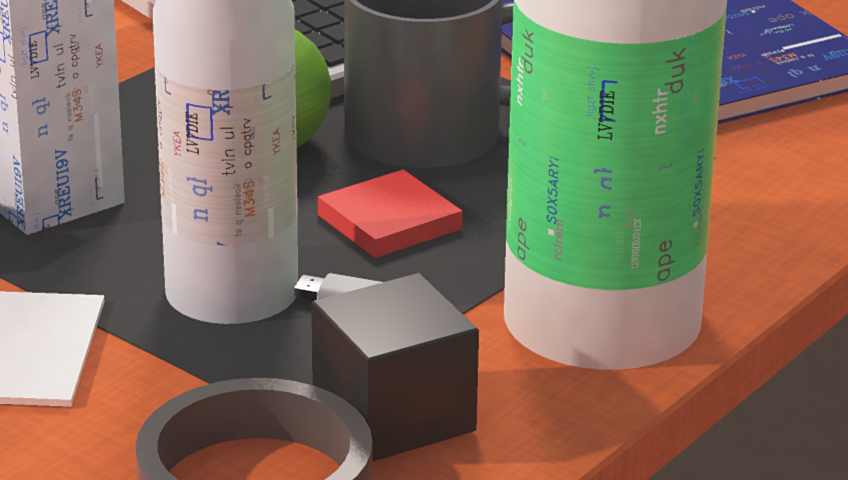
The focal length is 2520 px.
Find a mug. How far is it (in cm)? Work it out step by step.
Location: (423, 79)
Endpoints: (344, 84), (499, 84)
Size in pixels = 499 − 344 = 155 px
True size ≈ 7.7 cm
Distance from the camera = focal length × true size / size in pixels = 2520 × 7.7 / 155 = 125.2 cm
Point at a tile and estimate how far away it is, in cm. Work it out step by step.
Location: (389, 213)
Endpoints: (338, 229), (441, 196)
Size in pixels = √((441 − 338)² + (229 − 196)²) = 108 px
True size ≈ 5.3 cm
Distance from the camera = focal length × true size / size in pixels = 2520 × 5.3 / 108 = 123.7 cm
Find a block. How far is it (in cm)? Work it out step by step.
Location: (399, 362)
Endpoints: (376, 284), (419, 447)
Size in pixels = √((419 − 376)² + (447 − 284)²) = 169 px
True size ≈ 7.0 cm
Distance from the camera = focal length × true size / size in pixels = 2520 × 7.0 / 169 = 104.4 cm
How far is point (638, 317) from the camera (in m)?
1.072
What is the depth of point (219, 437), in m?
1.030
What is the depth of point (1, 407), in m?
1.052
